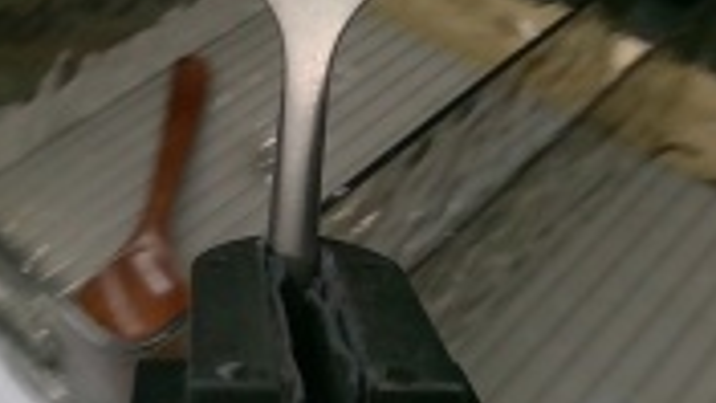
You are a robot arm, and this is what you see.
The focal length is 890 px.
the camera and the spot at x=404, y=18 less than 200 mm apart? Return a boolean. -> false
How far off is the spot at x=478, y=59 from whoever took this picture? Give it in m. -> 0.406 m
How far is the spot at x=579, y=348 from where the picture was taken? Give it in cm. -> 30.4 cm
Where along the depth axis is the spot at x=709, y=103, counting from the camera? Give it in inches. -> 14.3 in
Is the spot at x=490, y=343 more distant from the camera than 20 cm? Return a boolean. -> true
